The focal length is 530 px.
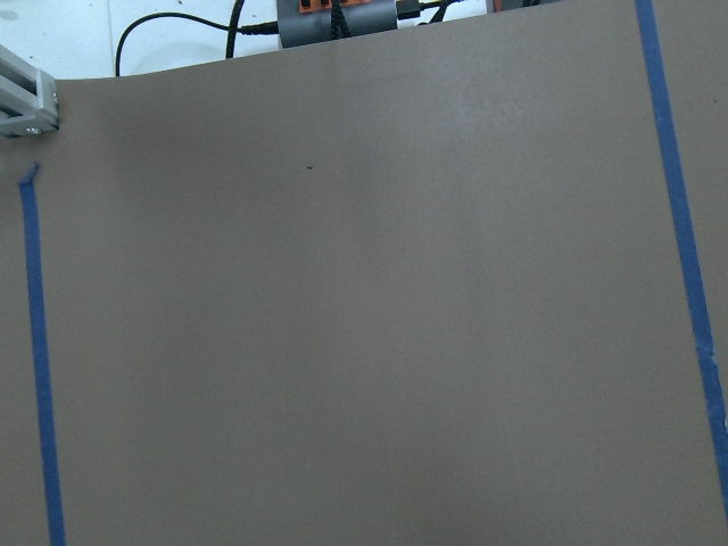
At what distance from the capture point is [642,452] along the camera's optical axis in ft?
0.982

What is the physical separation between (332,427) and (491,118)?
211 millimetres

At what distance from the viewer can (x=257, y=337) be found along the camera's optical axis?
32.2 centimetres

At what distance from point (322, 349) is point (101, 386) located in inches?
5.50

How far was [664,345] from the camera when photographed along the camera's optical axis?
11.96 inches

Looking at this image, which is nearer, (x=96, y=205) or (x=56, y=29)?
(x=96, y=205)

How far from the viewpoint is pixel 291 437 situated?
1.036 ft

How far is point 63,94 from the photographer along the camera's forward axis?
1.129 feet

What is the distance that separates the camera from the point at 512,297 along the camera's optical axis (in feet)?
1.027

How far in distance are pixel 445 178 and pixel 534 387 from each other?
13.5 cm

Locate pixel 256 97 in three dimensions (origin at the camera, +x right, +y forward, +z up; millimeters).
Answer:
(-70, 336, 111)

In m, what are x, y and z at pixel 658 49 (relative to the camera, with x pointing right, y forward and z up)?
(0.178, 0.319, 0.135)

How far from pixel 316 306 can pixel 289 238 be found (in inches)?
1.80

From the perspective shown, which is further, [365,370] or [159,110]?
[159,110]

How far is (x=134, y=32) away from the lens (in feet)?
1.358

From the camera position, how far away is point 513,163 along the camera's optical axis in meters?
0.320

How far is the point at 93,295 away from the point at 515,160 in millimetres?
276

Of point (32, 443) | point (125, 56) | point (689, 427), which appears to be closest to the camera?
point (689, 427)

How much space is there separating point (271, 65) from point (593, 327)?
0.256 meters

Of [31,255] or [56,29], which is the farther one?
[56,29]

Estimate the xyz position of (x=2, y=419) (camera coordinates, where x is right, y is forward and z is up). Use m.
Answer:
(-0.227, 0.328, -0.093)

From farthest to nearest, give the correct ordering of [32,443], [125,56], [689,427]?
1. [125,56]
2. [32,443]
3. [689,427]

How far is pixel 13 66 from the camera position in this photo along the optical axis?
0.985 ft
